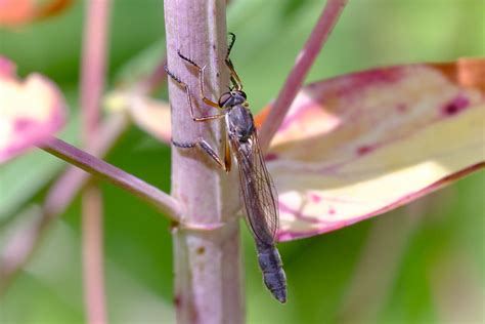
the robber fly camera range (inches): 3
